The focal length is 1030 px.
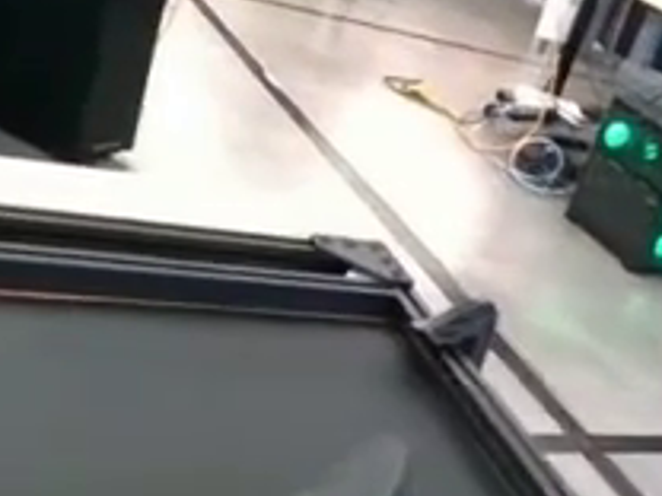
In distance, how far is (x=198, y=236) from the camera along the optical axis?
27.53 inches

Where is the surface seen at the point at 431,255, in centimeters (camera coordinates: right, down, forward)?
(30.6, 2.5, 307.8)

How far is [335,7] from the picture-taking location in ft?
17.53

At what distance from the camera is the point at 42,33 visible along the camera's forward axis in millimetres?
2743

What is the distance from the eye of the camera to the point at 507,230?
3453 millimetres

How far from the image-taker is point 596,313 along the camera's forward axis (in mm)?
3049

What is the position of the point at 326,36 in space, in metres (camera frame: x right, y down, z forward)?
(-0.007, -1.005, 5.034)

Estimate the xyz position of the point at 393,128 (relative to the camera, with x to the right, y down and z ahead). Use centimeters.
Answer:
(25.2, -46.0, 404.4)

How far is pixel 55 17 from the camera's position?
107.06 inches

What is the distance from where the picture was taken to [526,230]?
3.52 meters

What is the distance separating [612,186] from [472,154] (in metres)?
0.65

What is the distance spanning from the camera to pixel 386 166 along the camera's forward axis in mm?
3658

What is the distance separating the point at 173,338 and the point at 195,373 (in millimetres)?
35

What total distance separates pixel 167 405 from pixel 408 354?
185mm

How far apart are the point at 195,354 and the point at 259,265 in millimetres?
124

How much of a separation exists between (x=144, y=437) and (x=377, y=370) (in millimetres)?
175

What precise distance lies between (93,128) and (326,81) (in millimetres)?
1650

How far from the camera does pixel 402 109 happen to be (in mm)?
4355
